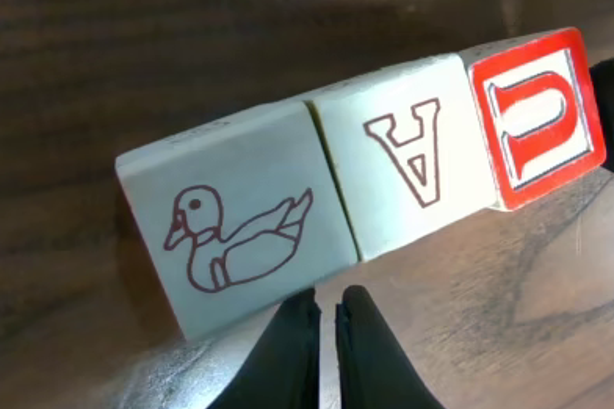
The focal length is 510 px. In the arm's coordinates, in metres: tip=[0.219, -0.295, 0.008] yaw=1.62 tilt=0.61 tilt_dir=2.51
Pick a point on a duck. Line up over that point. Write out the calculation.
Duck: pixel (235, 256)
Going straight down, the gripper lands at: (289, 285)
Gap right in the image ≈ -0.020 m
Gap up in the image ≈ 0.014 m
Image right, in the arm's axes = (cos(yaw), sin(yaw)) = (cos(1.62), sin(1.62)) = (-0.049, 0.999)
Image up, in the arm's axes = (-sin(yaw), cos(yaw)) = (-0.999, -0.049)
Move = gap right × image right + gap up × image up = -0.020 × (-0.049, 0.999) + 0.014 × (-0.999, -0.049) = (-0.013, -0.021) m
Goal = tip + move = (0.219, -0.295) + (-0.013, -0.021) = (0.206, -0.316) m
Length of the move = √((-0.013)² + (-0.021)²) = 0.025 m
Lined up before the move (within 0.02 m)? 0.025 ≥ 0.02, so no
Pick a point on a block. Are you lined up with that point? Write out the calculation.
Block: pixel (227, 185)
Going straight down, the gripper lands at: (289, 285)
Gap right in the image ≈ -0.021 m
Gap up in the image ≈ 0.025 m
Image right, in the arm's axes = (cos(yaw), sin(yaw)) = (cos(1.62), sin(1.62)) = (-0.049, 0.999)
Image up, in the arm's axes = (-sin(yaw), cos(yaw)) = (-0.999, -0.049)
Move = gap right × image right + gap up × image up = -0.021 × (-0.049, 0.999) + 0.025 × (-0.999, -0.049) = (-0.024, -0.022) m
Goal = tip + move = (0.219, -0.295) + (-0.024, -0.022) = (0.195, -0.317) m
Length of the move = √((-0.024)² + (-0.022)²) = 0.033 m
Lined up (within 0.02 m)? 0.033 ≥ 0.02, so no
